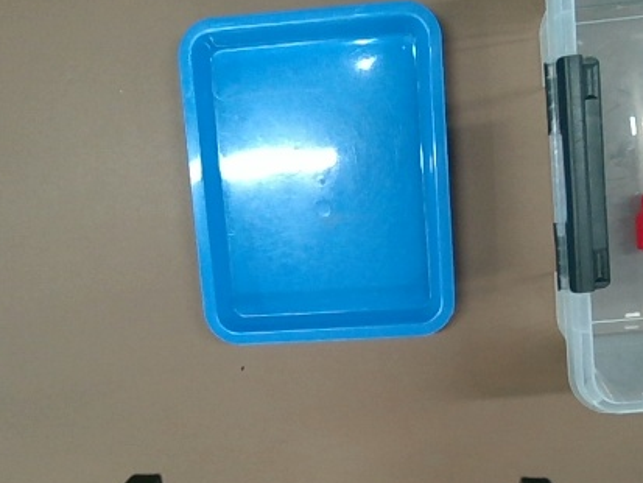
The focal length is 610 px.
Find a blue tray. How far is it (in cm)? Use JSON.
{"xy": [318, 17], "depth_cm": 59.4}
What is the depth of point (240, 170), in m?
0.64
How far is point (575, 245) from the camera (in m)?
0.46
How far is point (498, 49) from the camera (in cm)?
61.2
